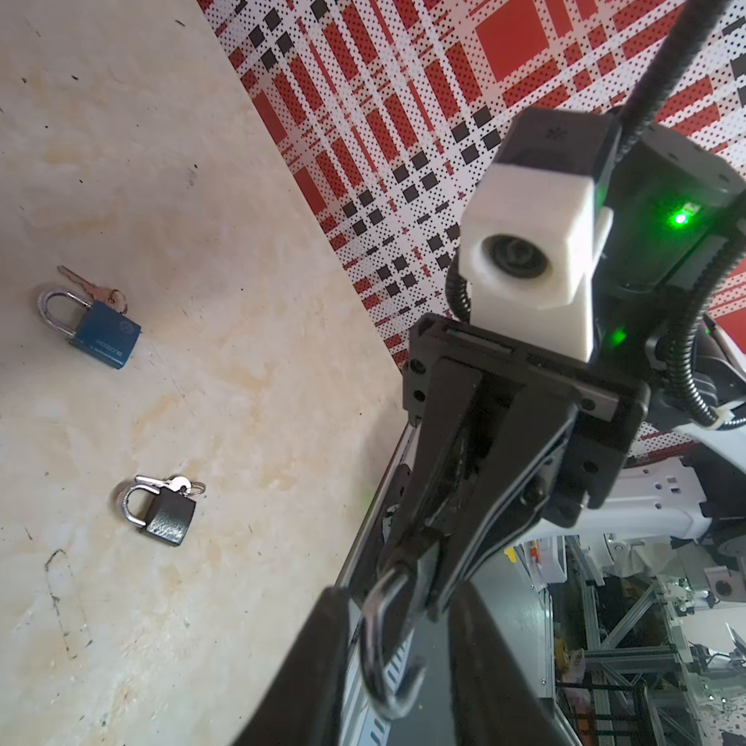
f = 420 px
Query: How wide does the big blue padlock seen at x=105, y=335 measure? I need it in m. Digits only.
Result: 0.035
